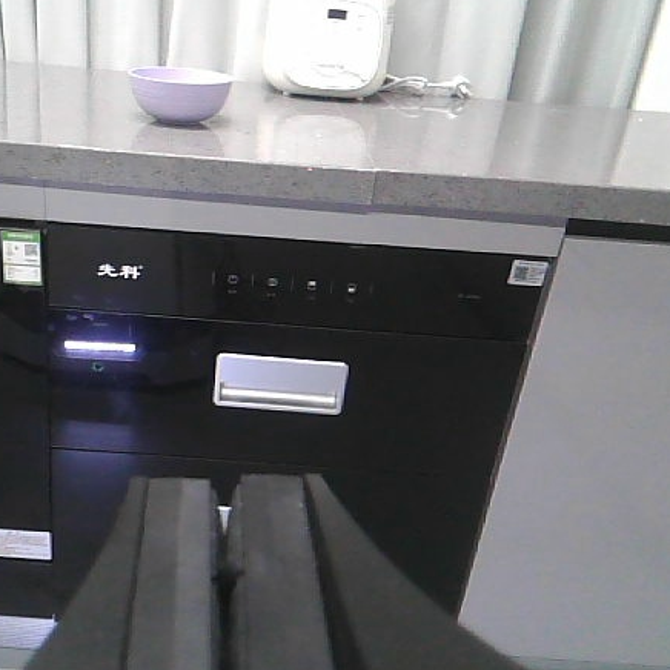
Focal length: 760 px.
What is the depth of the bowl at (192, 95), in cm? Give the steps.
Physical span ≈ 11.5 cm
Opposite edges: (134, 95), (226, 95)
Apparent span = 226 − 134 = 92 px
Distance from the camera = focal length × physical span / apparent span = 760 × 11.5 / 92 = 95.0 cm
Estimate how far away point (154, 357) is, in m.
0.946
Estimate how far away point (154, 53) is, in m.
1.391
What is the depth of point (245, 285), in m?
0.904
